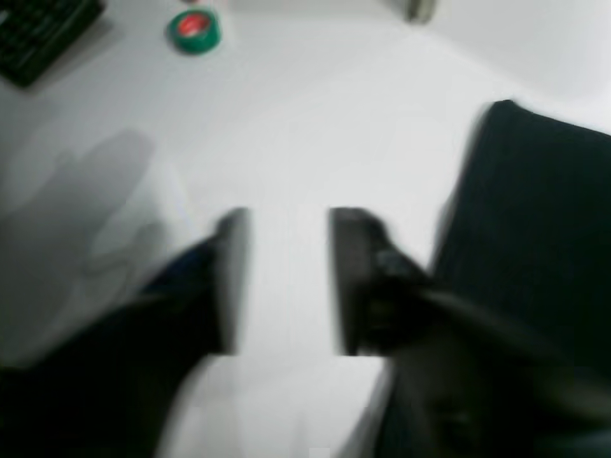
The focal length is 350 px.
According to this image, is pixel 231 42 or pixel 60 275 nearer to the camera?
pixel 60 275

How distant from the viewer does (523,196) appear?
273 mm

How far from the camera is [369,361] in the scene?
9.24 inches

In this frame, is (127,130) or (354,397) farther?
(127,130)

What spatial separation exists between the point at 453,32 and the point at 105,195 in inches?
15.46

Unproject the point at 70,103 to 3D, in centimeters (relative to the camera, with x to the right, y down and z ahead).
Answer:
(-27.1, -14.5, 39.0)

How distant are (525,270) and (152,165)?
1.096 ft

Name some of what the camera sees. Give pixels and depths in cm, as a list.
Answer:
- black keyboard (31, 34): 40.3 cm
- green tape roll (193, 30): 41.0 cm

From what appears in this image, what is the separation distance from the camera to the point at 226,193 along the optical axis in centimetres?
31.2

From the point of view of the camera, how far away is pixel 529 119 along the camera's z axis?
0.999ft

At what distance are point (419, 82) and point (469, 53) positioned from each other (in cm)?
6.3

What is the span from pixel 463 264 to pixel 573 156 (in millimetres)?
134

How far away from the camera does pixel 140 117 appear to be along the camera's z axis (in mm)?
369

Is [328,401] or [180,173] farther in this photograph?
[180,173]

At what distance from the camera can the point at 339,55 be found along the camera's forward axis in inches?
14.80

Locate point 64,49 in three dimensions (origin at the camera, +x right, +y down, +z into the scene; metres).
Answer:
(-0.298, -0.222, 0.418)

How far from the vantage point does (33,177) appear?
13.71 inches

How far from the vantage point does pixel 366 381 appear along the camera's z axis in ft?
0.752
